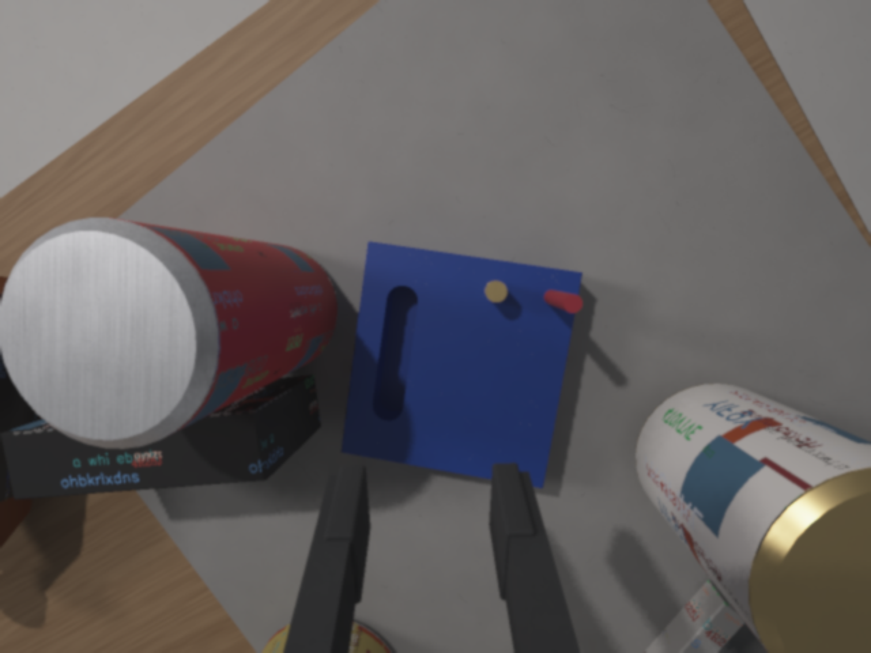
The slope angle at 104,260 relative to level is 0°.
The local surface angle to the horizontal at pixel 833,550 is 0°.
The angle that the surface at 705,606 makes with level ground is 90°.
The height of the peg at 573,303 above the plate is 5 cm.
